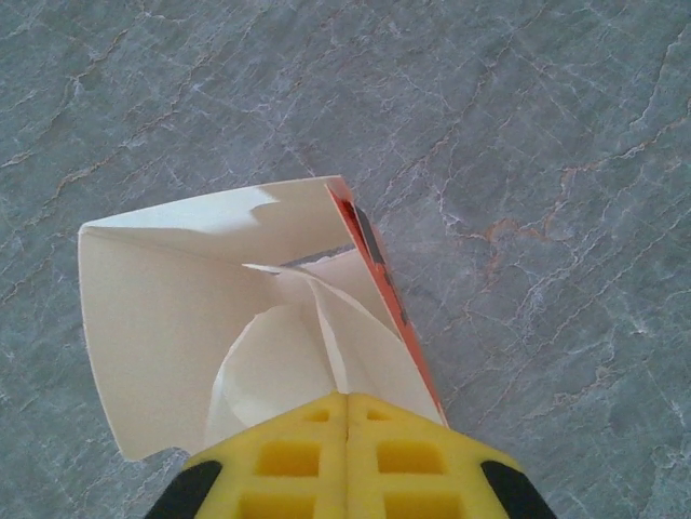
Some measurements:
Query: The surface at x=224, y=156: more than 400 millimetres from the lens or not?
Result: No.
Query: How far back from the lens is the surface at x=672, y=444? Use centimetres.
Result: Roughly 19.2 centimetres.
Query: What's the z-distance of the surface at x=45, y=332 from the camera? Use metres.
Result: Roughly 0.206 metres.
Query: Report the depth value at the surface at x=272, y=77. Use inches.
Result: Roughly 8.8 inches.
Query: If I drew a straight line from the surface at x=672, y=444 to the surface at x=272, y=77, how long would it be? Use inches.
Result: Roughly 10.4 inches.
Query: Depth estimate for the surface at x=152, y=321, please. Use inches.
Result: Roughly 3.9 inches.
